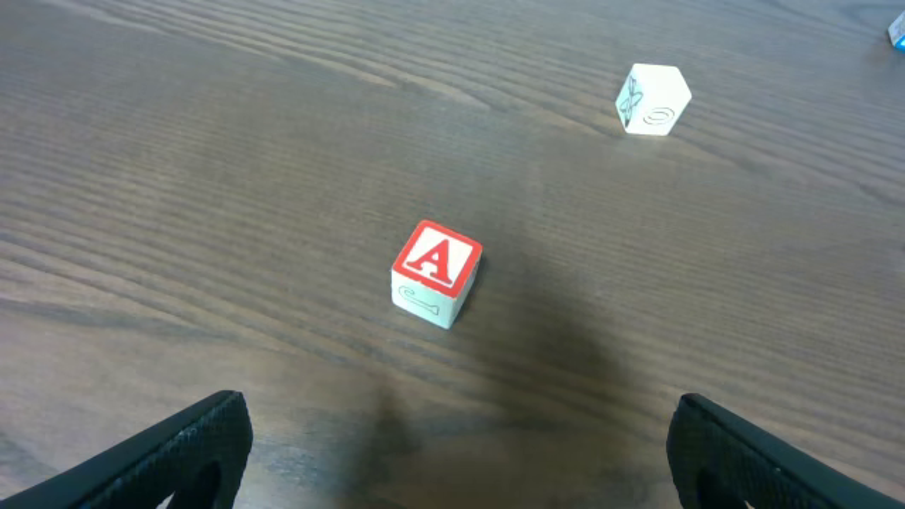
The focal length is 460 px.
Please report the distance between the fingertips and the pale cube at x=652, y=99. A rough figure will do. 25 centimetres
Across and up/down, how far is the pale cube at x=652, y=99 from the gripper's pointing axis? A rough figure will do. 12 centimetres to the right, 4 centimetres up
